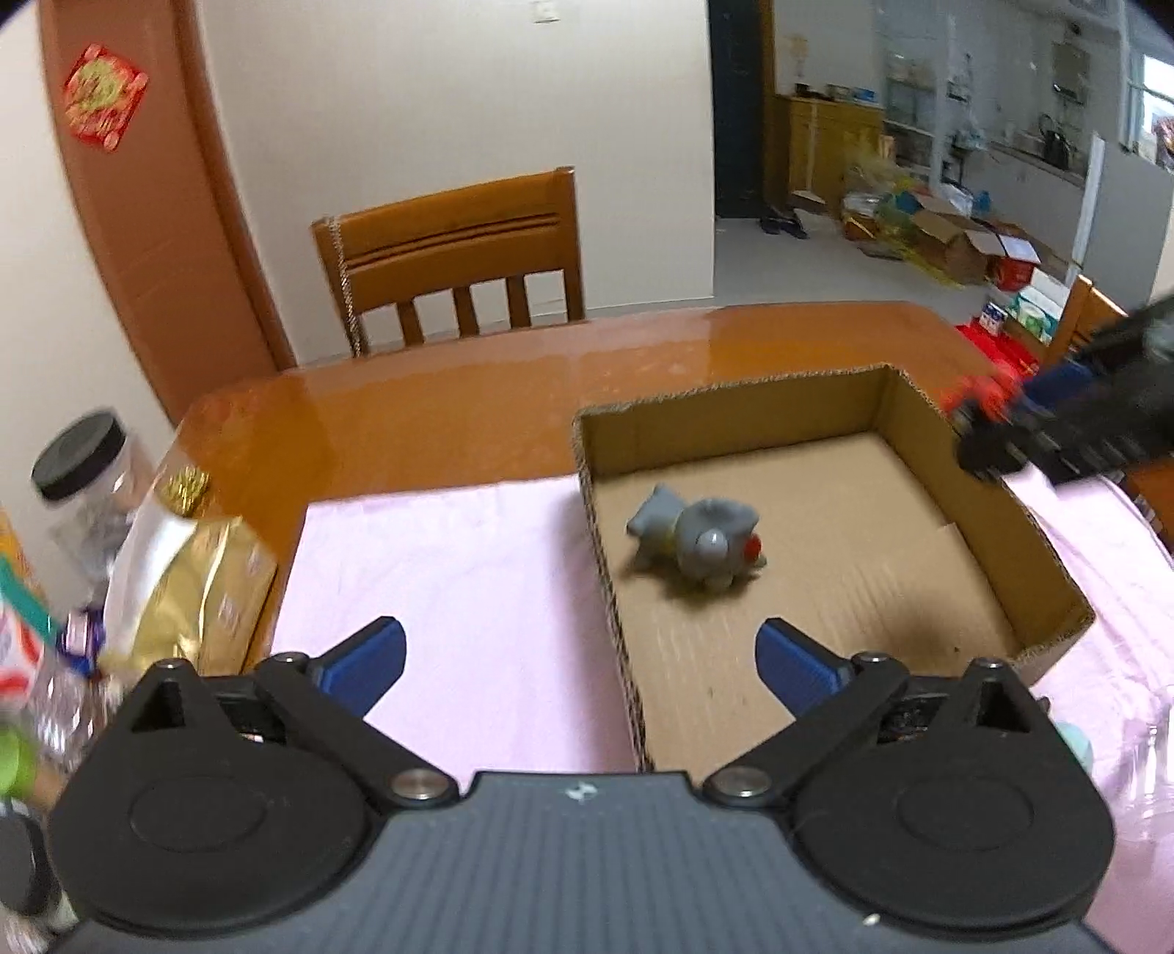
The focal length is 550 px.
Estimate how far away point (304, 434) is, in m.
0.48
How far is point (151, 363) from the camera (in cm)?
111.4
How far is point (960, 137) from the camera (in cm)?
260.3
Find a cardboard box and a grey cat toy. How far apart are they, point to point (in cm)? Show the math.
Cardboard box: at (890, 551), depth ≈ 30.9 cm
Grey cat toy: at (711, 541), depth ≈ 27.4 cm
Difference in the image plane ≈ 13.2 cm
Depth difference = 30.9 − 27.4 = 3.5 cm
Straight-line distance = √(difference in the image plane² + depth difference²) = √(13.2² + 3.5²) = 13.7 cm
